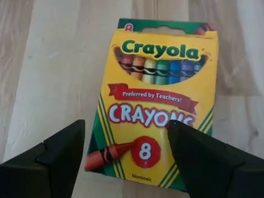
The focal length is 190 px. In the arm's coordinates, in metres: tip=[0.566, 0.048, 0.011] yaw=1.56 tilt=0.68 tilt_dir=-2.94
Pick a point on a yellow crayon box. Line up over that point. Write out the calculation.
Yellow crayon box: pixel (161, 94)
Where the gripper would land: (127, 127)
Gap right in the image ~ 0.021 m
Gap up in the image ~ 0.019 m
Image right, in the arm's axes = (cos(yaw), sin(yaw)) = (cos(1.56), sin(1.56)) = (0.011, 1.000)
Image up, in the arm's axes = (-sin(yaw), cos(yaw)) = (-1.000, 0.011)
Move = gap right * image right + gap up * image up = 0.021 * (0.011, 1.000) + 0.019 * (-1.000, 0.011) = (-0.019, 0.021) m
New position = tip + move = (0.566, 0.048) + (-0.019, 0.021) = (0.547, 0.069) m
Distance to move = sqrt((-0.019)**2 + 0.021**2) = 0.028 m
Already lined up (within 0.02 m)? 0.028 >= 0.02, so no
